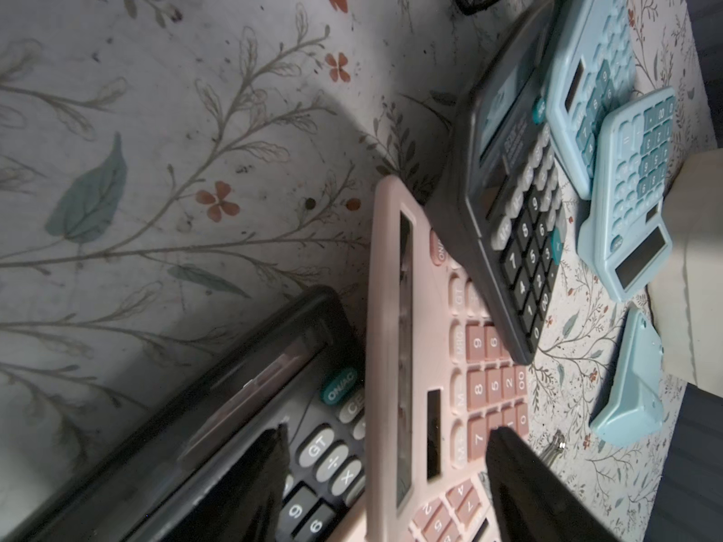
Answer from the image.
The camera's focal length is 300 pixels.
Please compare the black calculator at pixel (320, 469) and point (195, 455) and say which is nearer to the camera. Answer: point (195, 455)
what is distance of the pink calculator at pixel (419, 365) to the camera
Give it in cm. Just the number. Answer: 11.8
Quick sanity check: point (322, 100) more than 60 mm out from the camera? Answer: yep
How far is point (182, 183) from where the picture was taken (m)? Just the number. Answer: 0.114
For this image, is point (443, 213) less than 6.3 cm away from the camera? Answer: nope
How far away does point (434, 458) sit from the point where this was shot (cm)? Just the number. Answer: 12.8
